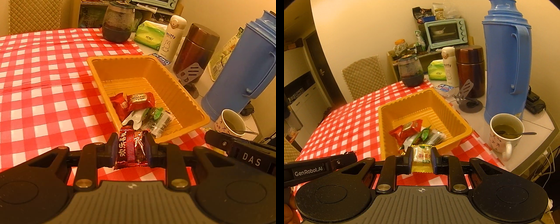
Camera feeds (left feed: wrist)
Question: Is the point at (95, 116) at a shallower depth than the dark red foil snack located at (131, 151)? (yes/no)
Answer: No

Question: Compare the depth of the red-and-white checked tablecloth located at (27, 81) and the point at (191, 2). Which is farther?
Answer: I think the point at (191, 2).

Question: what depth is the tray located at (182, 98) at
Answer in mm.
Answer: Roughly 403 millimeters from the viewpoint.

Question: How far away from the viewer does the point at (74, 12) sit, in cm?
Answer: Maybe 94.6 centimeters.

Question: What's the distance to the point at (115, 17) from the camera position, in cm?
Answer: It's roughly 54.1 centimeters from the lens.

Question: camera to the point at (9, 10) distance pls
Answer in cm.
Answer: I'd estimate 70.5 centimeters.

